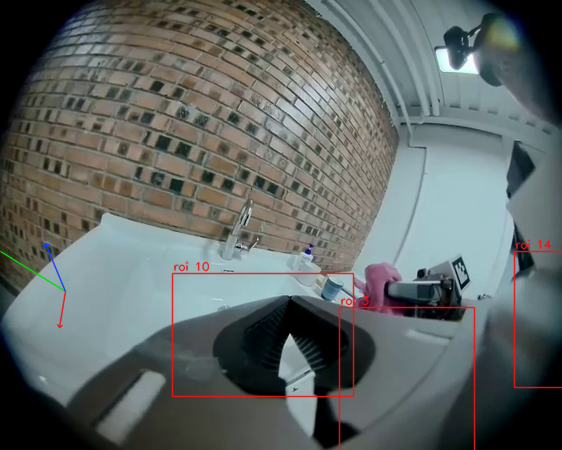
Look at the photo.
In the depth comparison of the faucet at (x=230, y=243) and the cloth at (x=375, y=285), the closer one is the cloth.
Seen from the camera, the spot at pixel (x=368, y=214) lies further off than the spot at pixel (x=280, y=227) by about 472 millimetres.
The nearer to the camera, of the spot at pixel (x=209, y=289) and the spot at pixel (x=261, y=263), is the spot at pixel (x=209, y=289).
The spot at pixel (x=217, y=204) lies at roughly 479 millimetres from the camera.
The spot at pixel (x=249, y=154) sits 475 millimetres from the camera.
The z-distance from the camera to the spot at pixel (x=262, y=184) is 547 millimetres.
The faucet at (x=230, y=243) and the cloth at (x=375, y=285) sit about 464 millimetres from each other.
